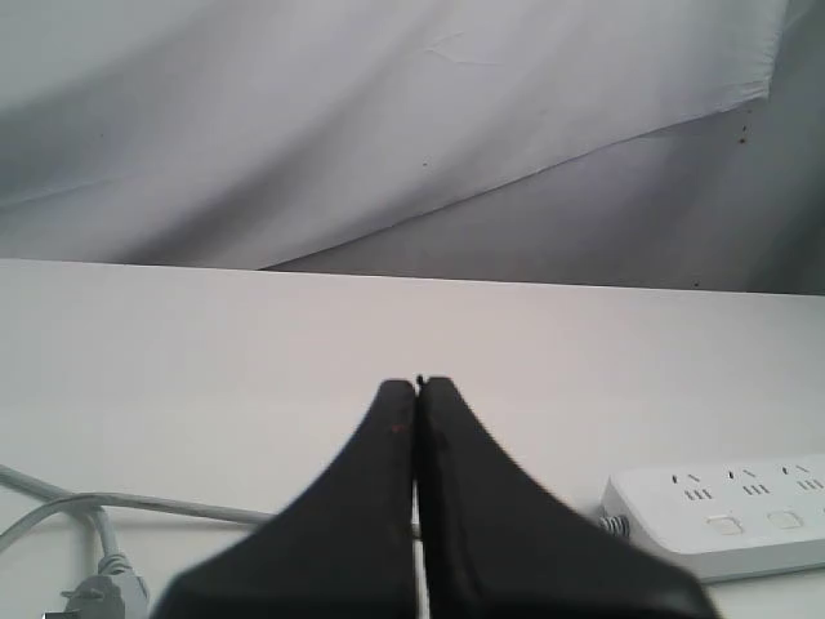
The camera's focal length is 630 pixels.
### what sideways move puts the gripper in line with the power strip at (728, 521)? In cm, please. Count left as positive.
-18.2

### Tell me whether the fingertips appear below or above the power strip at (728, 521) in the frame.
above

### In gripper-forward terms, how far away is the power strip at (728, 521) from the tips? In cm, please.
19.7

